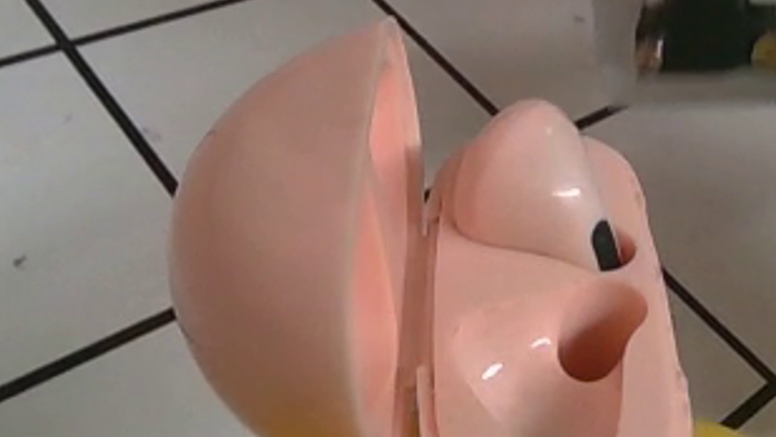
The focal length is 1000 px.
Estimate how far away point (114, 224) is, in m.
0.249
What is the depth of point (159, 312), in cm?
23.4
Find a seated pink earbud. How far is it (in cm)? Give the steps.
Position in the image: (523, 179)
Edges: (454, 224), (595, 176)
Apparent size = √((595 − 454)² + (224 − 176)²) = 149 px
True size ≈ 1.3 cm
Distance from the camera = focal length × true size ÷ apparent size = 1000 × 1.3 ÷ 149 = 8.7 cm
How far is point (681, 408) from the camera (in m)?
0.073
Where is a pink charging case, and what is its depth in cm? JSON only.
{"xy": [362, 322], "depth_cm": 6.5}
